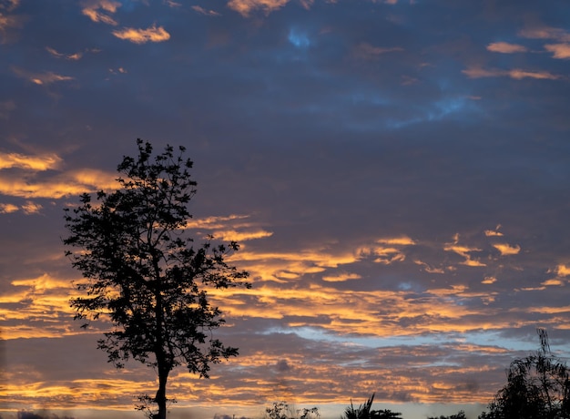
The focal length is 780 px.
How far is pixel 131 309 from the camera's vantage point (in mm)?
54688

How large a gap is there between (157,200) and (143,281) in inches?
234

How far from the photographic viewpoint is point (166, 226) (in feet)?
185

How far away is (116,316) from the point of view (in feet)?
178

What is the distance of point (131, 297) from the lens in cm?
5478

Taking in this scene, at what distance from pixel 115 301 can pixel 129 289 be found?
52.2 inches

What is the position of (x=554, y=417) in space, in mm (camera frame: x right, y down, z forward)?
(16540, 12747, 47656)

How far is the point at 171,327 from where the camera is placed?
54.4 metres

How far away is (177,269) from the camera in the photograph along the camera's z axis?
55.4m

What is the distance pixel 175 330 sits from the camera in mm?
54500

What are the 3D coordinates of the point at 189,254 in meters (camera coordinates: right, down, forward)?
(-6.84, 3.24, 55.94)

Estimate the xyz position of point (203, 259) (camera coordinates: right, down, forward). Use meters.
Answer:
(-5.87, 3.57, 56.03)

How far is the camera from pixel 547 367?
52938mm

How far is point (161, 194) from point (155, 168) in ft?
6.46

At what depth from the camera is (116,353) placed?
5494cm
